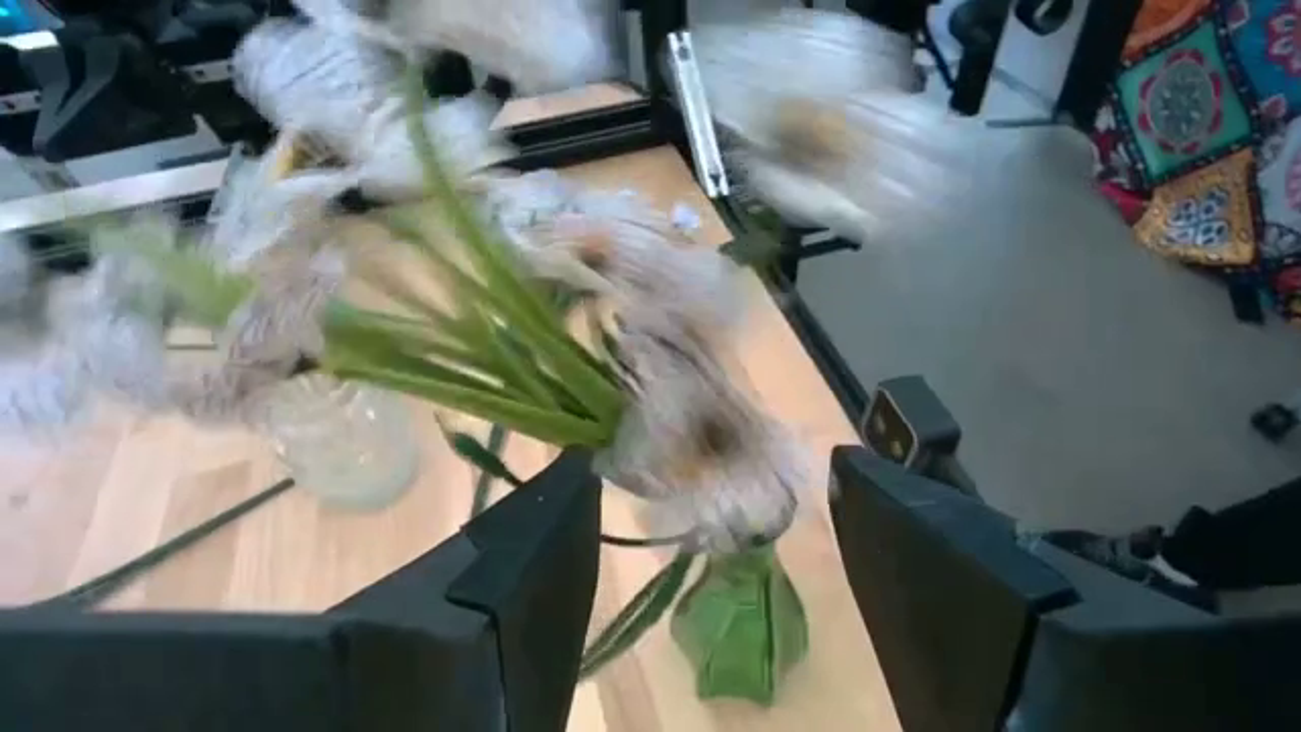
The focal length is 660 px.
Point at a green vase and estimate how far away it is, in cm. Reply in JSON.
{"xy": [738, 627], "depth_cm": 26.7}
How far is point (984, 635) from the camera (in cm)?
6.6
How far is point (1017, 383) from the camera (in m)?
1.50
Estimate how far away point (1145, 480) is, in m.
1.30
